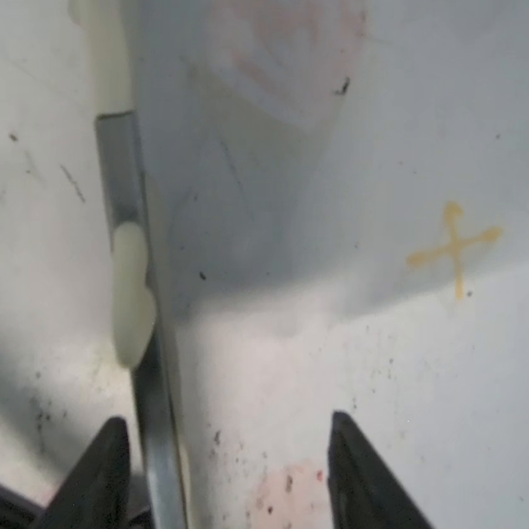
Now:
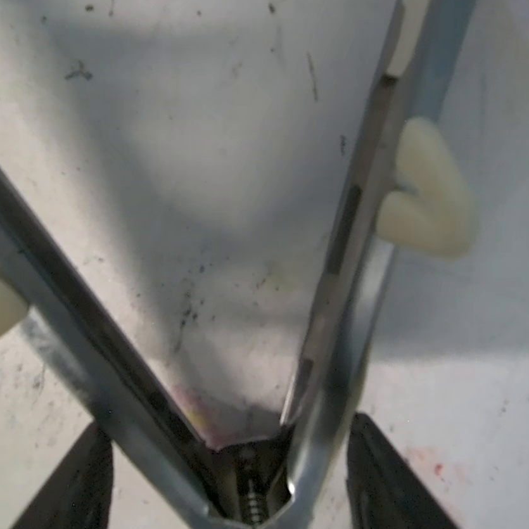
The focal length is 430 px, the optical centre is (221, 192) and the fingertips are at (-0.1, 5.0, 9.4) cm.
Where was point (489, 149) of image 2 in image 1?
[251, 195]
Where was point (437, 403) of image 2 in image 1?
[295, 420]
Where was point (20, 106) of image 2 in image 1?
out of view
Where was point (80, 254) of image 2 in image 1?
out of view
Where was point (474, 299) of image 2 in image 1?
[289, 321]
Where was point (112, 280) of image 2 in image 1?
out of view
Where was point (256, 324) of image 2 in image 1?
[106, 406]
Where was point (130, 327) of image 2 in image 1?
out of view
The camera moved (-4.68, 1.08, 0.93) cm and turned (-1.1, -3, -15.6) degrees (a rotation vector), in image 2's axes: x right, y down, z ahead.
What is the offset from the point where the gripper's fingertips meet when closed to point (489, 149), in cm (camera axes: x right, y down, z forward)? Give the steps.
Match in image 1: (251, 195)
Lens distortion: small
With the camera's turn undone = (251, 195) rotated by (1.1, 3, 15.6) degrees = (273, 198)
Parallax in x = 273 - 489 = -216 px
Pixels from centre = 273 - 221 = 52 px
Depth = (focal length * move right - pixels from centre * move ahead) / parallax = (430 * (-4.68) - 52 * 0.93) / (-216) = (-2012.4 - 48.36) / (-216) = -2060.76 / (-216) = 9.5 cm
Right of the camera = (x - centre x) * depth / focal length = (489 - 221) * 9.5 / 430 = 5.9 cm
Down from the camera = (y - centre y) * depth / focal length = (149 - 192) * 9.5 / 430 = -0.9 cm
From the fingertips = (right, down, depth) - fingertips = (5.9, -0.9, 9.5) - (-0.1, 5.0, 9.4) = (6.0, -5.9, 0.1) cm
Between the fingers? no
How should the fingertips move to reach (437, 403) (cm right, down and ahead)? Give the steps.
Match in image 1: (295, 420)
Lens distortion: small
With the camera's turn undone = (295, 420) rotated by (1.1, 3, 15.6) degrees = (254, 425)
Parallax in x = 254 - 437 = -183 px
Pixels from centre = 254 - 221 = 33 px
Depth = (focal length * move right - pixels from centre * move ahead) / parallax = (430 * (-4.68) - 33 * 0.93) / (-183) = (-2012.4 - 30.69) / (-183) = -2043.09 / (-183) = 11.2 cm
Right of the camera ~ 5.7 cm
Down from the camera ~ 5.1 cm
From the fingertips = (right, down, depth) - fingertips = (5.7, 5.1, 11.2) - (-0.1, 5.0, 9.4) = (5.8, 0.1, 1.8) cm
Between the fingers? no
